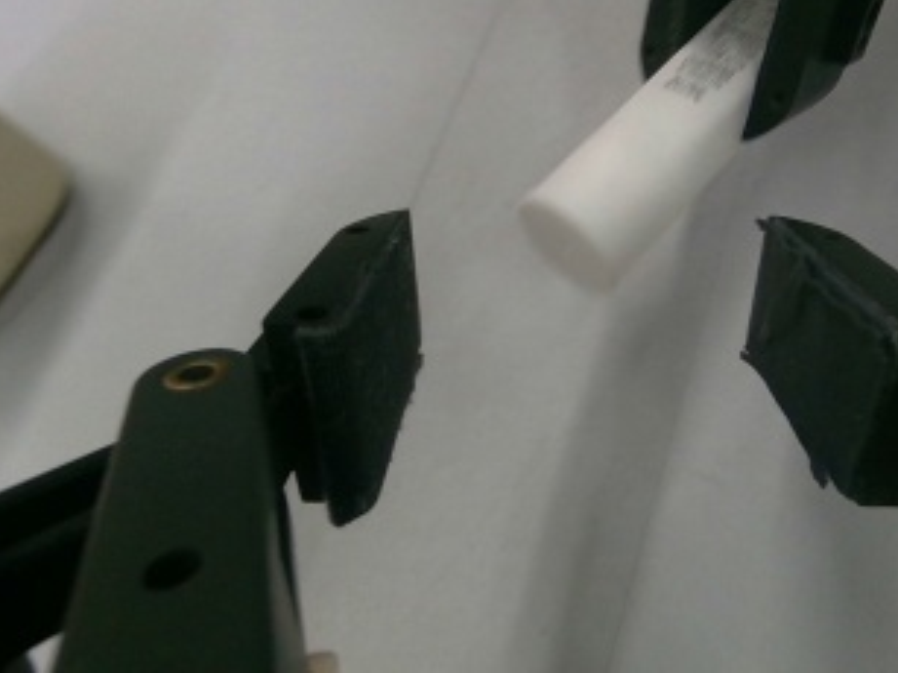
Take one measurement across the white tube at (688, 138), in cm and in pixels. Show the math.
Physical span ≈ 2.2 cm
Opposite edges: (641, 91), (718, 168)
Apparent span = √((718 - 641)² + (168 - 91)²) = 109 px
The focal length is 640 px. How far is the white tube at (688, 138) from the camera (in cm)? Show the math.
Depth = focal length × physical span / apparent span = 640 × 2.2 / 109 = 12.9 cm
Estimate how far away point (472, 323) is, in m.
0.17
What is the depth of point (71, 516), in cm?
7.0
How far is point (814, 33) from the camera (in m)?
0.12
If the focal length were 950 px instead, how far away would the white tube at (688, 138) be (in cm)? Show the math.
Depth = focal length × physical span / apparent span = 950 × 2.2 / 109 = 19.2 cm
